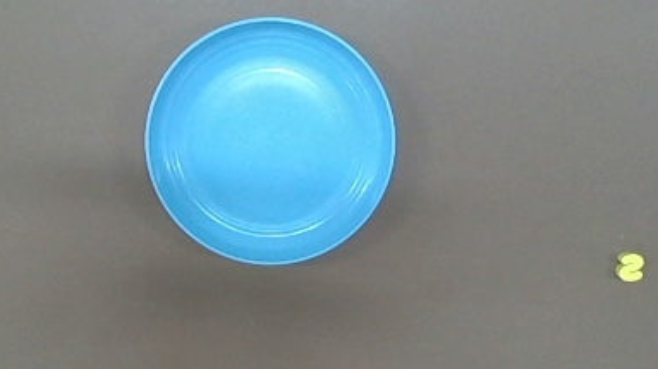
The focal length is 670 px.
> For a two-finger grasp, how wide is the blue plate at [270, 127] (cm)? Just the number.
19.5
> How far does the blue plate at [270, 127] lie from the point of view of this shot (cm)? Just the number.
53.9
